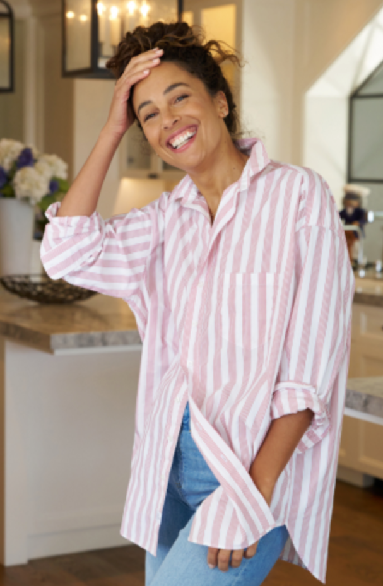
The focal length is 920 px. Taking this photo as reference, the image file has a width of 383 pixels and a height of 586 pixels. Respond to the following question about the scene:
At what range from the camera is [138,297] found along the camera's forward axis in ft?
5.15

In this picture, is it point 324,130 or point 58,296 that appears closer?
point 58,296

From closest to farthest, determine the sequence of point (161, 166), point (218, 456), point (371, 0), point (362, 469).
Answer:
point (218, 456), point (362, 469), point (371, 0), point (161, 166)

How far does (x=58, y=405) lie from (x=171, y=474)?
6.18ft

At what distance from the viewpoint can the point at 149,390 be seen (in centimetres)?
153

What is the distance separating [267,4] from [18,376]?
9.88ft

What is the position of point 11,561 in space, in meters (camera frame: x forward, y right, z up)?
(3.18, -0.62, -0.93)

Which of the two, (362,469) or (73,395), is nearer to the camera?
(73,395)

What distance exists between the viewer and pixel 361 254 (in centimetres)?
477

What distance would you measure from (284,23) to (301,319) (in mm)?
4340

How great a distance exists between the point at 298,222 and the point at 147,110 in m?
0.31

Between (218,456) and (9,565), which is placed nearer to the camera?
(218,456)

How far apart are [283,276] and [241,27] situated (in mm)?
4170

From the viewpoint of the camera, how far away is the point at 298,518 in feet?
4.49

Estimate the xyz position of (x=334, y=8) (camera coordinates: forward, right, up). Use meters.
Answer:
(5.07, 0.79, 1.56)

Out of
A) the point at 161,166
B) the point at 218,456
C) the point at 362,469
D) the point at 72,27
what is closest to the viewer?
the point at 218,456

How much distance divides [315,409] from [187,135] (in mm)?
459

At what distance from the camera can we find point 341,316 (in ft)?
4.35

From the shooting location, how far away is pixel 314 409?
1282 millimetres

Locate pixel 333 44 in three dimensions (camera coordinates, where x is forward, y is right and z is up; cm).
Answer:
(508, 78, 137)

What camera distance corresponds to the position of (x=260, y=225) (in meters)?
1.34

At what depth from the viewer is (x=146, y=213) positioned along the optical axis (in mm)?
1542

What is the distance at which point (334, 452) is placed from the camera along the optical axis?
1.39 meters
